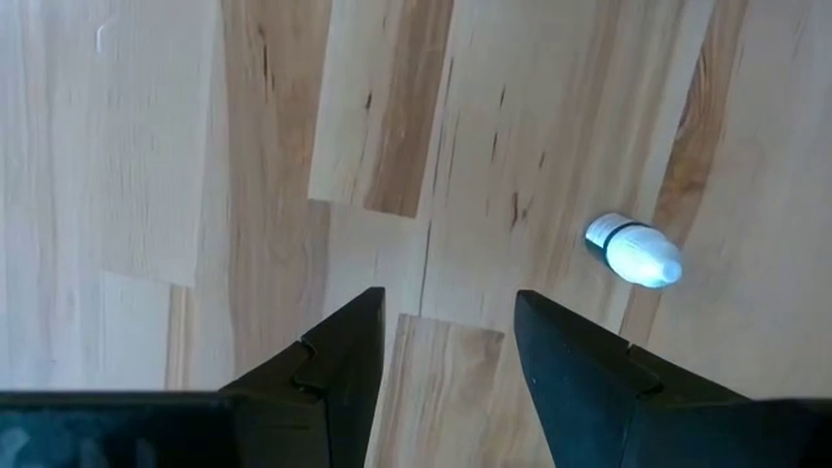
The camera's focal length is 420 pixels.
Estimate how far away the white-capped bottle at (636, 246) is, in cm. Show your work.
Actual size ~ 1.8 cm
Endpoints: (621, 278), (647, 225)
Apparent size = sqrt((647 - 621)**2 + (278 - 225)**2) = 59 px
Distance from the camera = focal length * actual size / apparent size = 420 * 1.8 / 59 = 12.8 cm
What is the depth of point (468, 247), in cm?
16.8
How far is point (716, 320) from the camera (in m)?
0.164
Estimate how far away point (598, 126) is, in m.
0.155
